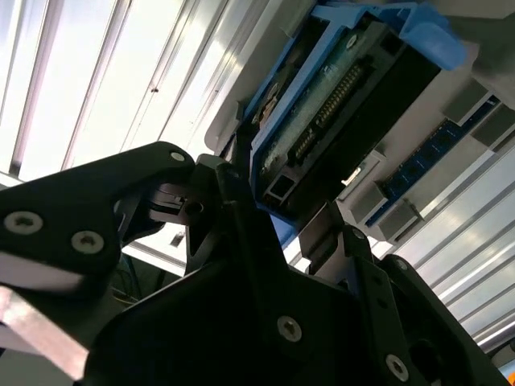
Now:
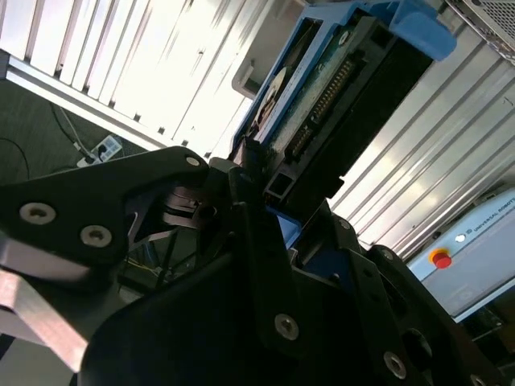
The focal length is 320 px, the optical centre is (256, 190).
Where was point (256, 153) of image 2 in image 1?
moved
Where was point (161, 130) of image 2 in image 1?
hidden
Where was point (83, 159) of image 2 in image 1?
hidden
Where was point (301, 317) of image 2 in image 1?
on the gripper
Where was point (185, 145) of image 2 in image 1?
hidden
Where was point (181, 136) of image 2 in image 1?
hidden
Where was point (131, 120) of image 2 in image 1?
hidden
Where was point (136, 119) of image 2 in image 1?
hidden
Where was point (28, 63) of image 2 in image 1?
out of view
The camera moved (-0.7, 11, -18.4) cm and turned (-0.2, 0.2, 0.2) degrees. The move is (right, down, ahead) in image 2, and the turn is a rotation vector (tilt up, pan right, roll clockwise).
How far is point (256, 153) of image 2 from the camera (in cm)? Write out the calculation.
Same point in image 1: it moved, so can't triangulate
Depth ~ 14.4 cm
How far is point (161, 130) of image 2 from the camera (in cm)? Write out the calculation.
Same point in image 1: hidden, so can't triangulate
Depth ~ 49.7 cm
